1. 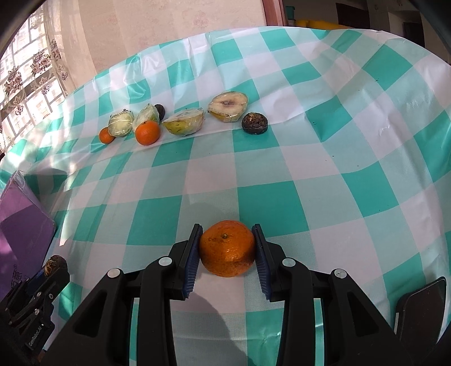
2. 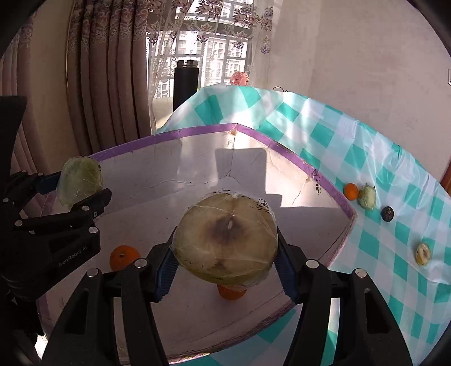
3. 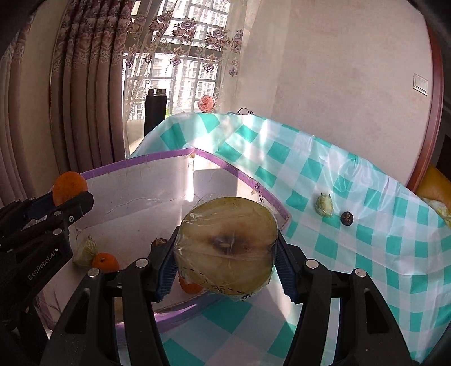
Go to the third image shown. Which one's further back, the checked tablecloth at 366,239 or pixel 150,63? pixel 150,63
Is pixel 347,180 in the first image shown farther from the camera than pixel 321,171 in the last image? nope
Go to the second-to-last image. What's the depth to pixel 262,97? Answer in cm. roughly 35.8cm
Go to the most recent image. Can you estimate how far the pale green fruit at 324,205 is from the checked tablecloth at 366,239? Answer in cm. roughly 16.7cm
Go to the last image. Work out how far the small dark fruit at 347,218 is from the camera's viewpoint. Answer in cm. roughly 37.8cm
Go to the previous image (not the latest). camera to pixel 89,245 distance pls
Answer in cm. roughly 8.4cm
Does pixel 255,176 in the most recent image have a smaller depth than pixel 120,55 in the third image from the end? yep
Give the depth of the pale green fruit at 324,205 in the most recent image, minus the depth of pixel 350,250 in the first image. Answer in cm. 28.6cm
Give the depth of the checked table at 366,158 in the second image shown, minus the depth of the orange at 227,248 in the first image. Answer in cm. 24.7cm
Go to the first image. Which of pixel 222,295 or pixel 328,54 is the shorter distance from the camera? pixel 222,295
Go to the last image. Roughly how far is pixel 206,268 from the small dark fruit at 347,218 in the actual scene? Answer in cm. roughly 44.3cm
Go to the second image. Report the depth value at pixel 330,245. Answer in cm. roughly 18.3cm
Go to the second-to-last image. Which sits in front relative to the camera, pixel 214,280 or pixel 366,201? pixel 214,280
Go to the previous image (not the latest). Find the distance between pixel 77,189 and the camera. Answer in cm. roughly 12.1cm
